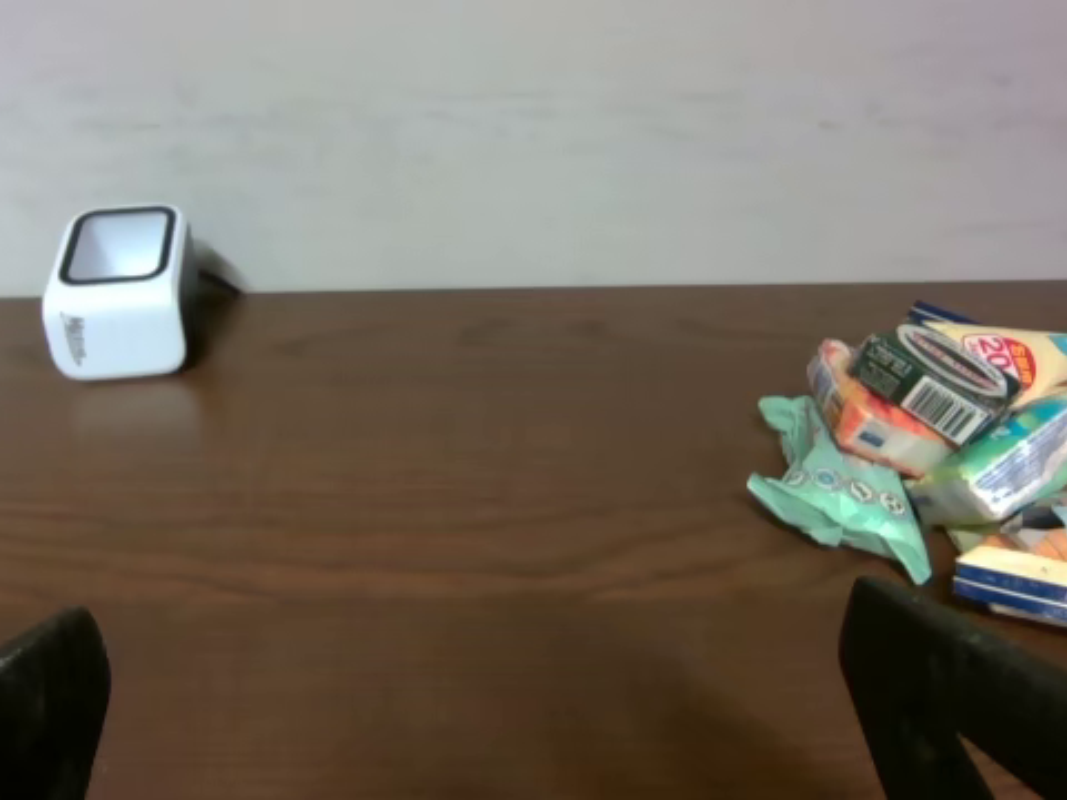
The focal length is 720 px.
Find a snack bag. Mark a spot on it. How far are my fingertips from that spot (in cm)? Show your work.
Where the fingertips would meet: pixel (454, 661), depth ≈ 9.5 cm
Snack bag: pixel (834, 498), depth ≈ 33.3 cm
Ahead = object depth − fingertip depth = 33.3 − 9.5 = 23.8 cm
Right of the fingertips ≈ 17.6 cm
Down from the fingertips ≈ 1.3 cm
Total distance = √(ahead² + right² + down²) = √(23.8² + 17.6² + 1.3²) = 29.6 cm
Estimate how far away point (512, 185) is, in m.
0.58
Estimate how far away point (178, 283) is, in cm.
48.1
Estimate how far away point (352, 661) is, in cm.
29.6
